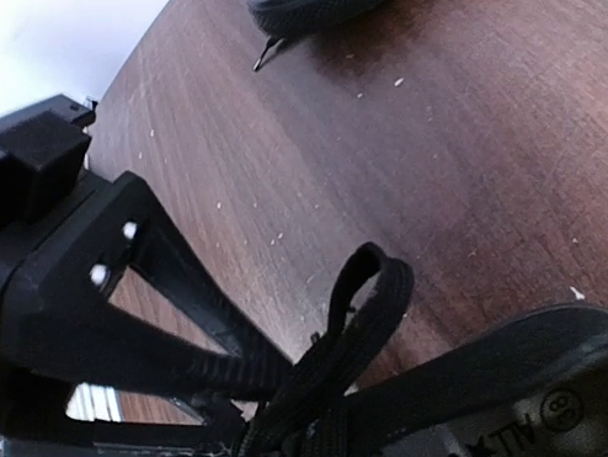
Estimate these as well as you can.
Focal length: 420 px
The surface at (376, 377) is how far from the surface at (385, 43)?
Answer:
158 millimeters
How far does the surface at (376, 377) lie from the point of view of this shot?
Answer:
155 millimeters
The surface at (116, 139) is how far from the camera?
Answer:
399 millimeters
